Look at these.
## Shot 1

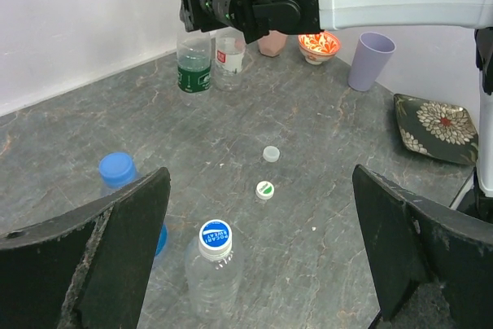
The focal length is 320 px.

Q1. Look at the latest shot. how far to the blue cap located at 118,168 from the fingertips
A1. 8.4 in

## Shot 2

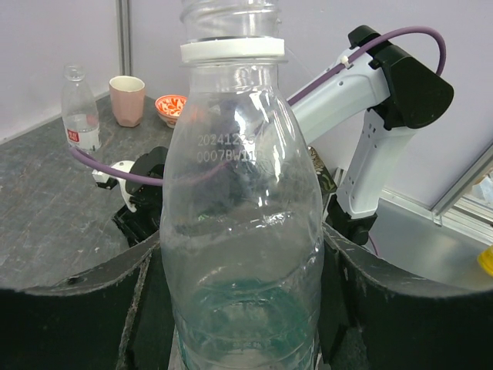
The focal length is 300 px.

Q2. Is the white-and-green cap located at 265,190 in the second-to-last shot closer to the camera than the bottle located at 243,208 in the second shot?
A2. no

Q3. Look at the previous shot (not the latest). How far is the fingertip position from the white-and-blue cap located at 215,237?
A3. 6.3 in

